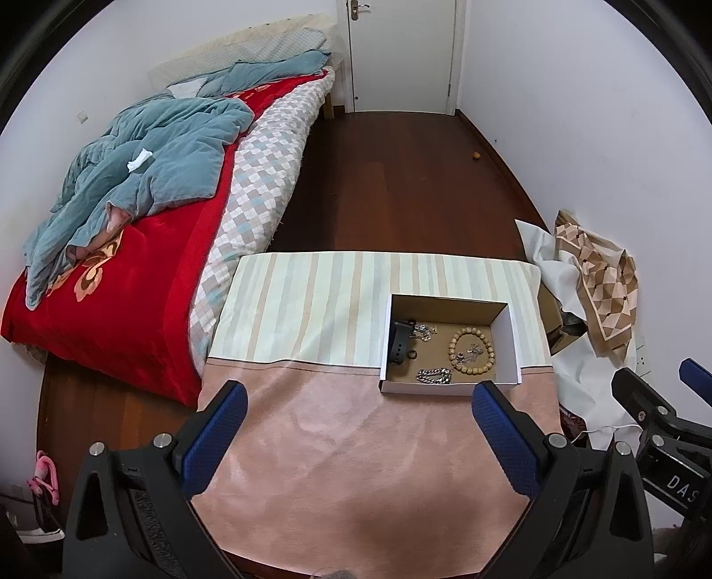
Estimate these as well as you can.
- In this picture, how far from the camera is pixel 306,98? Reply in plain English.
- Seen from the camera, pixel 306,98 lies at a depth of 98 centimetres.
- Measure how far the worktop at 356,445 and the open box at 450,390 are from each other. Reply in plain English.
- The distance of the worktop at 356,445 from the open box at 450,390 is about 14 centimetres.
- How far is pixel 490,352 to pixel 242,474? Reply in plain English.
- The real-world distance between pixel 490,352 and pixel 242,474 is approximately 41 centimetres.
- What's the z-distance of the worktop at 356,445 from the camera? Reply in plain English.
- The worktop at 356,445 has a depth from the camera of 33 centimetres.
- how far away is pixel 492,114 from pixel 306,98
Reply in plain English.
- In the real scene, pixel 306,98 and pixel 492,114 are separated by 119 centimetres, point to point.
- What's the depth of the open box at 450,390 in this frame? Reply in plain English.
- The range from the camera to the open box at 450,390 is 32 centimetres.
- Pixel 434,437 is how far from the camera? Reply in plain English.
- In this image, the depth of pixel 434,437 is roughly 33 centimetres.
- Check which of pixel 548,320 and pixel 490,352 is farther from the camera. Reply in plain English.
- Between pixel 490,352 and pixel 548,320, the one that lies farther from the camera is pixel 548,320.
